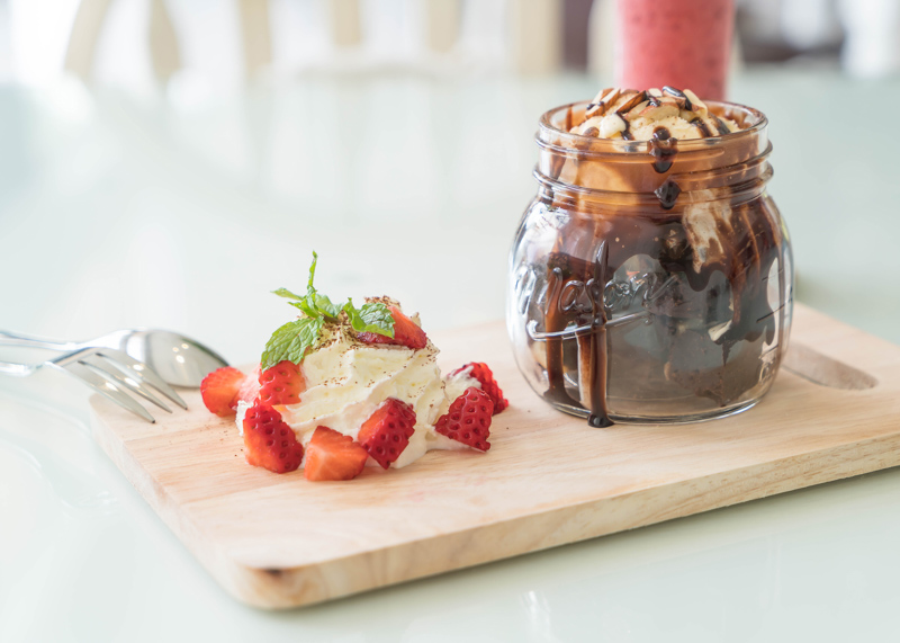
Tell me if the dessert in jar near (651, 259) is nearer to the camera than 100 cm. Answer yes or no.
Yes
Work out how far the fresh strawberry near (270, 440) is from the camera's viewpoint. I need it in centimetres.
That's 47.3 cm.
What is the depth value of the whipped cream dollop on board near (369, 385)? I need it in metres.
Approximately 0.483 m.
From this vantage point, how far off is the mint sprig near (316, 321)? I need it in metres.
Approximately 0.492 m.
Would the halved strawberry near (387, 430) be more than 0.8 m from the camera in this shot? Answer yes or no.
No
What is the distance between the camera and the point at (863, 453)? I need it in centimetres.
48.0 cm, roughly.
